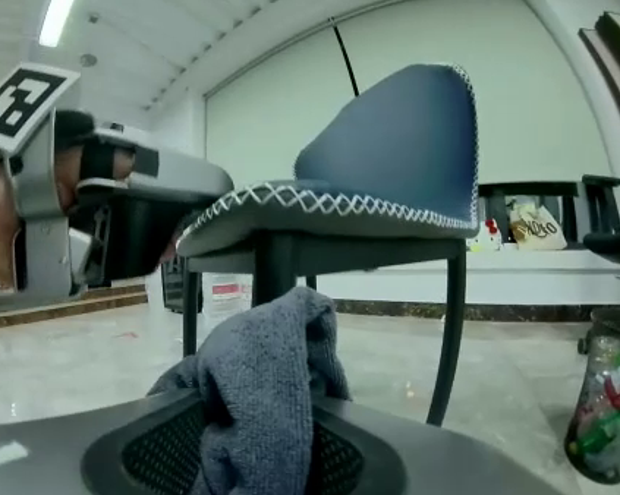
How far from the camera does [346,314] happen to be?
1.47 m

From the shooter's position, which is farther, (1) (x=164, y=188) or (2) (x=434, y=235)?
(2) (x=434, y=235)

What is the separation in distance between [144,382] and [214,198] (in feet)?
2.54

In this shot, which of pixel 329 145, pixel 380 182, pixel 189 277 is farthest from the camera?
pixel 329 145

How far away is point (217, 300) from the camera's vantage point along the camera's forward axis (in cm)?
129.3

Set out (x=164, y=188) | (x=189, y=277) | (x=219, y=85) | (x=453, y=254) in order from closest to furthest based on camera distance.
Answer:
(x=164, y=188), (x=453, y=254), (x=189, y=277), (x=219, y=85)

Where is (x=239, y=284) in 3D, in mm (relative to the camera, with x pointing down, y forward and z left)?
(243, 1397, 461)

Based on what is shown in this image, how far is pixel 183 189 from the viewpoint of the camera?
0.13 m

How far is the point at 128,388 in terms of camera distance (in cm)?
46.4

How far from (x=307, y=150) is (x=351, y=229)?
0.56 meters

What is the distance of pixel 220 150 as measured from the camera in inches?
92.42

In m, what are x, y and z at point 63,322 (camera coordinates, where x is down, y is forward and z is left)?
(0.549, 1.033, 1.969)

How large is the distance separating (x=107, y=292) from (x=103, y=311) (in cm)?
34.8

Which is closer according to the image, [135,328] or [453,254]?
[453,254]

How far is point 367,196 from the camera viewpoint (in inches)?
5.30

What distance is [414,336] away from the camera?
102.1 centimetres

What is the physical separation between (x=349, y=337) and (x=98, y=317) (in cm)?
200.6

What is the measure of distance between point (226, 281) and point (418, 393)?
118.9 centimetres

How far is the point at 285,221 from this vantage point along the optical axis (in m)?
0.12

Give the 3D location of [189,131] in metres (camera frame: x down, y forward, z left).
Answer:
(-1.458, 2.306, 1.351)

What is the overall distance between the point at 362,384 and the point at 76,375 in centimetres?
106.4

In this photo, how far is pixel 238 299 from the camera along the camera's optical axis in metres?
1.38
